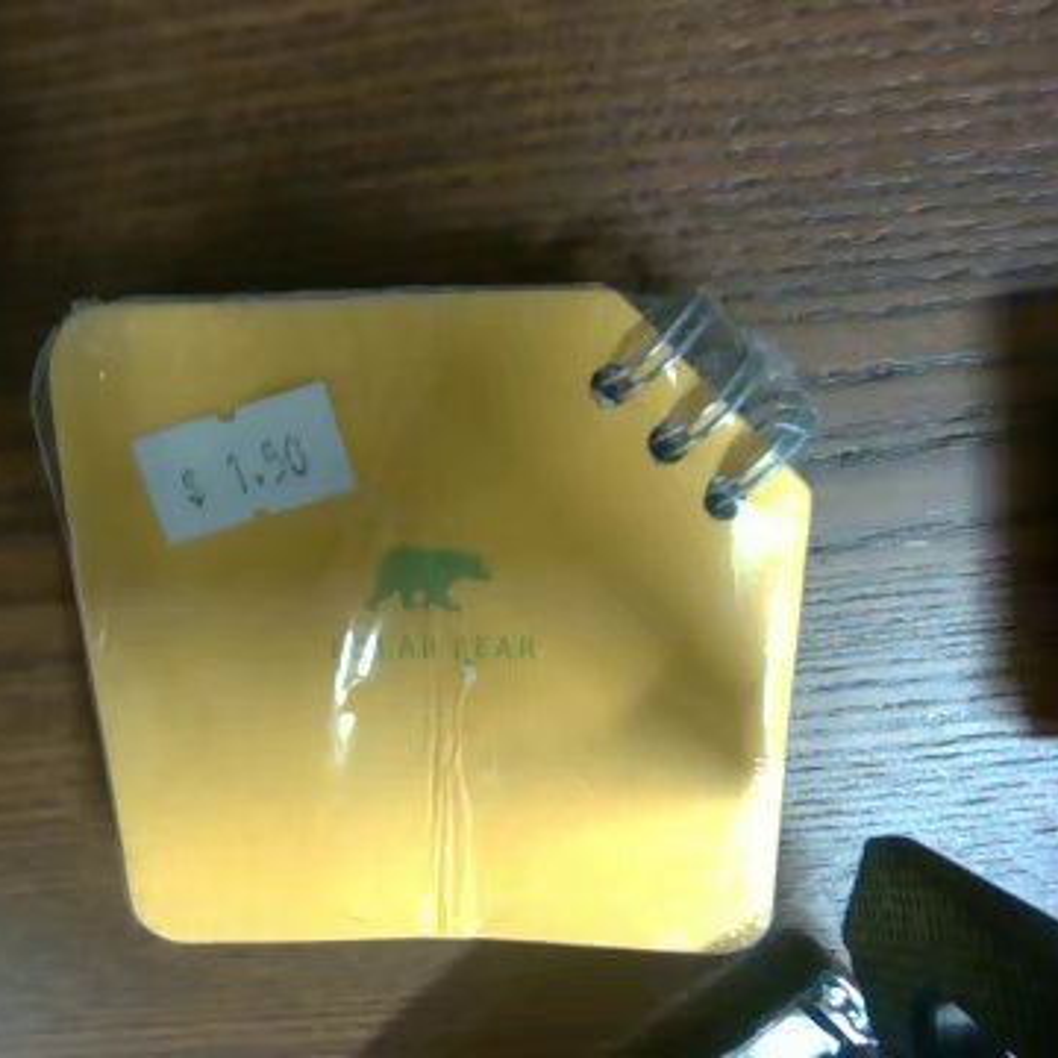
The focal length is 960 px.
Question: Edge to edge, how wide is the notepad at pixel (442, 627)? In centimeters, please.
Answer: roughly 7.9 cm

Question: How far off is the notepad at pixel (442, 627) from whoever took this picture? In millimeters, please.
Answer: Maybe 107 mm.

